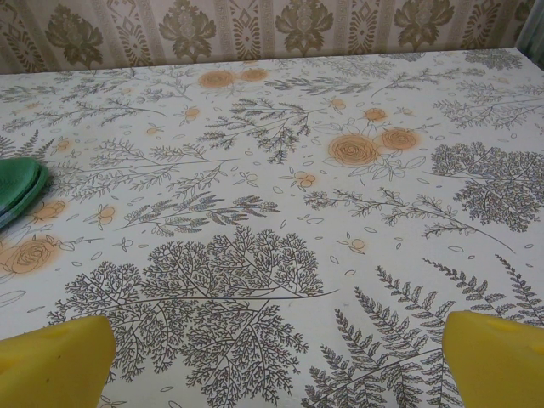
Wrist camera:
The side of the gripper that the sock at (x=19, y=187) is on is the left.
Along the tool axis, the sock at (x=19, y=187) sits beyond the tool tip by 15.2 cm.
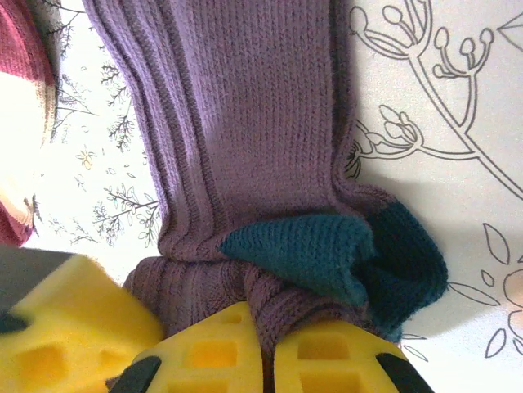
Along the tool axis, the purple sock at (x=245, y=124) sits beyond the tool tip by 1.7 cm.
